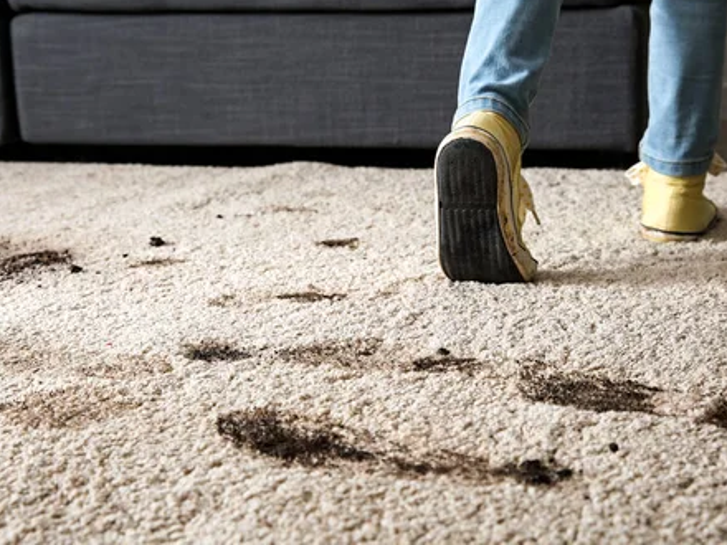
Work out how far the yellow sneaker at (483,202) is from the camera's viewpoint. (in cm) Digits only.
187.0
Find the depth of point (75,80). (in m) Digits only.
2.826
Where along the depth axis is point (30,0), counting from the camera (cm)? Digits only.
280.6
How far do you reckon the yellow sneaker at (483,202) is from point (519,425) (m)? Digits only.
0.366
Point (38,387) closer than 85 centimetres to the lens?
no
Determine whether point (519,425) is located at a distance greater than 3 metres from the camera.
no
